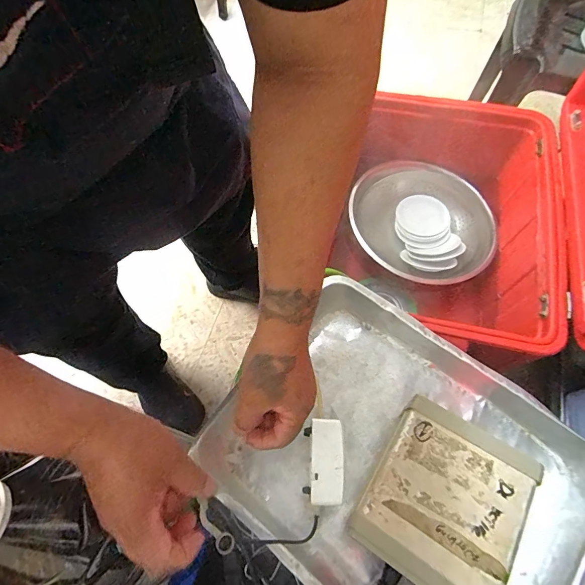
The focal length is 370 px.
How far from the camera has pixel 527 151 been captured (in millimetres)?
847

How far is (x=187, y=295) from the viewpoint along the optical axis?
1.064m

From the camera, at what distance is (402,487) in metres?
0.393

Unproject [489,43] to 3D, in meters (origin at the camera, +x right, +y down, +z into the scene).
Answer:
(0.762, -0.963, 1.425)

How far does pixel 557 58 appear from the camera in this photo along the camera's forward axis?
916 mm

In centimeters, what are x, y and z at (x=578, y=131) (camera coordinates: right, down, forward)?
(56.2, -31.6, 72.4)

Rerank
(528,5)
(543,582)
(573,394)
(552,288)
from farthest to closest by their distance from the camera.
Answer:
(528,5) > (573,394) > (552,288) > (543,582)

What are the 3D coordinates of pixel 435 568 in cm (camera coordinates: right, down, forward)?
(13.8, 26.6, 35.5)

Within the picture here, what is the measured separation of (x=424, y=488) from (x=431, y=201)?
0.768 metres

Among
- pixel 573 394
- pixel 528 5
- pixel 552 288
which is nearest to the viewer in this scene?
pixel 552 288

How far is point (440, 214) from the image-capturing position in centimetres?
97.0

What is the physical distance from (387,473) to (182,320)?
757 millimetres

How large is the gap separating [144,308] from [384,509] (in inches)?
32.55

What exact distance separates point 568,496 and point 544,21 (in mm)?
1148

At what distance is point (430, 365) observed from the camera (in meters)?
0.530

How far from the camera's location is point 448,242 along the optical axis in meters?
0.940

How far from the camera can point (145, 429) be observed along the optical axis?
31.5cm

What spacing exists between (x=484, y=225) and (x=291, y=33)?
0.841 meters

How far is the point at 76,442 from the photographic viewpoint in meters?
0.284

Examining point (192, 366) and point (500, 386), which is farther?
point (192, 366)

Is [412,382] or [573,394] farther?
[573,394]

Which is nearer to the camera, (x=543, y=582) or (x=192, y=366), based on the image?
(x=543, y=582)

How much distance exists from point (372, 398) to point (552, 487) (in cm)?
24.5
